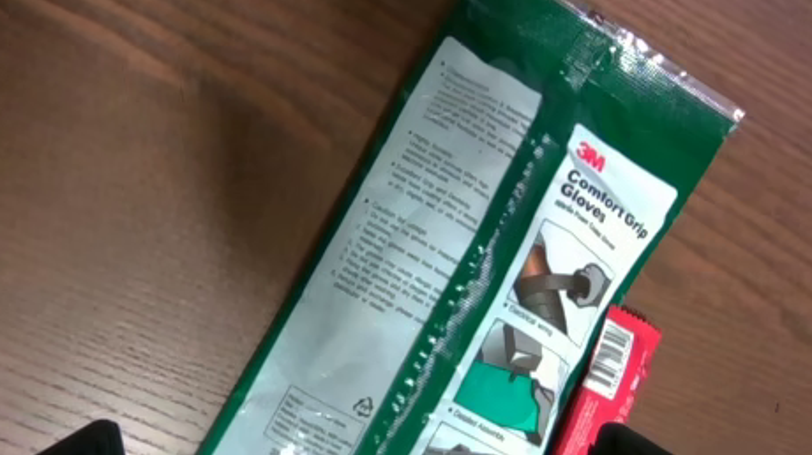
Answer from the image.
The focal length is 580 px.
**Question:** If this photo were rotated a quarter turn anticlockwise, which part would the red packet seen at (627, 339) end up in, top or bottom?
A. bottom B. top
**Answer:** B

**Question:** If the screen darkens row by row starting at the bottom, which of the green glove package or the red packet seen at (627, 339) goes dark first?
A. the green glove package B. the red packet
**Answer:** B

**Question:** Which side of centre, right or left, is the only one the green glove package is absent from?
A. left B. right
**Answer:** A

